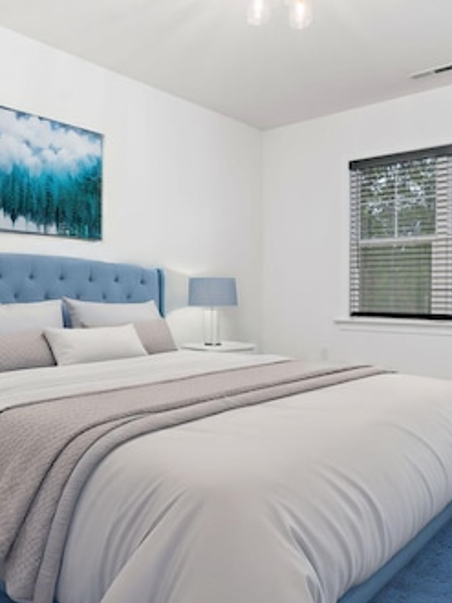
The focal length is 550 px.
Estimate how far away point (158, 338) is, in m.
3.604
